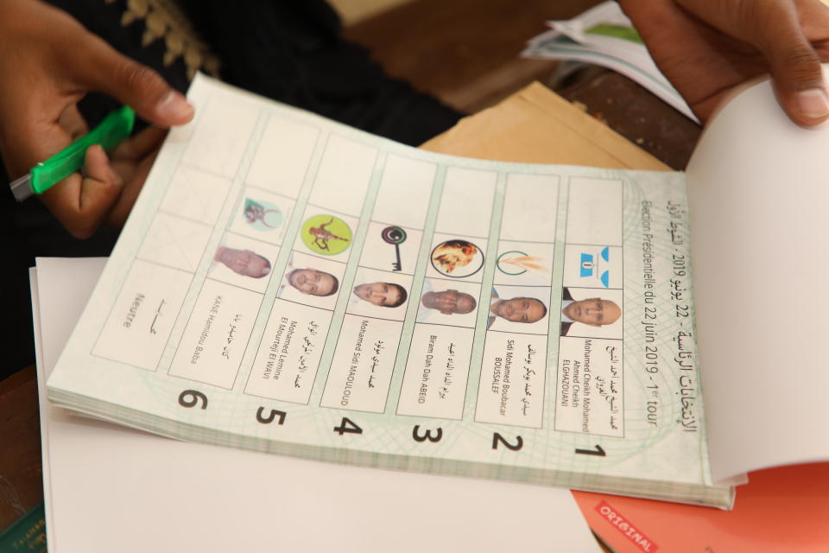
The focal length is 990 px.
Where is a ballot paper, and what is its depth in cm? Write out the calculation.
Position in the image: (401, 309)
Endpoints: (105, 268), (691, 351)
Size in pixels = sqrt((691 - 105)^2 + (351 - 268)^2) = 592 px
Actual size ≈ 26.0 cm
Depth = focal length * actual size / size in pixels = 990 * 26.0 / 592 = 43.5 cm
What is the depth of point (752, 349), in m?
0.393
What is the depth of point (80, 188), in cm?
49.7
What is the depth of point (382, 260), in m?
0.456
